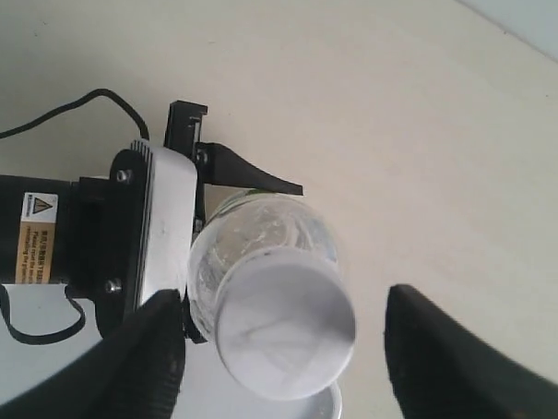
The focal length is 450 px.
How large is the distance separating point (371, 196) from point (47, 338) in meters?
0.263

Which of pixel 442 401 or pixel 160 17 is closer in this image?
pixel 442 401

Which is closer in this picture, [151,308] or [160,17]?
[151,308]

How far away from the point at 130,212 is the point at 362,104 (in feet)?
0.796

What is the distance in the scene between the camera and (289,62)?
0.375m

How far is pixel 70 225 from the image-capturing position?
0.230 metres

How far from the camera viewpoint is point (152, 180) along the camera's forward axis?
0.611ft

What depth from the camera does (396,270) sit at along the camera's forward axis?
35.4 centimetres

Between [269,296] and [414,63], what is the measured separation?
32.0 cm

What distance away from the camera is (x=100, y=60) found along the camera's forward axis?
14.54 inches

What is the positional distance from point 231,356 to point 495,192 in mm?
314

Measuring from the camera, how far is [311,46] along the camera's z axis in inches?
14.89

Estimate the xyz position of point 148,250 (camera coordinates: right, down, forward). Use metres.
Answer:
(-0.053, 0.017, 0.186)

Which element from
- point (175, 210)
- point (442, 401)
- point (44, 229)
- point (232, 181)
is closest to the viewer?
point (442, 401)

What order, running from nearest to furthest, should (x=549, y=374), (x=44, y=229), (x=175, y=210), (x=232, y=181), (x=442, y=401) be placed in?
(x=442, y=401)
(x=175, y=210)
(x=44, y=229)
(x=232, y=181)
(x=549, y=374)

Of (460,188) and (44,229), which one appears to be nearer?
(44,229)

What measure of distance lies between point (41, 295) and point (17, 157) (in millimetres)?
109

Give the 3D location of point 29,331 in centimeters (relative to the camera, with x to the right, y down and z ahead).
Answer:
(-18.2, 8.9, 33.8)

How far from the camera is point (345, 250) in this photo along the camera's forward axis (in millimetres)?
355

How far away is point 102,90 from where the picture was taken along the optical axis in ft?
1.200

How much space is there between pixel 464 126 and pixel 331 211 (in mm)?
131

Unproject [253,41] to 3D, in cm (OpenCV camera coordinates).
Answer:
(-2.2, -14.1, 37.7)

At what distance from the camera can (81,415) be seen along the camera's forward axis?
2.62 inches
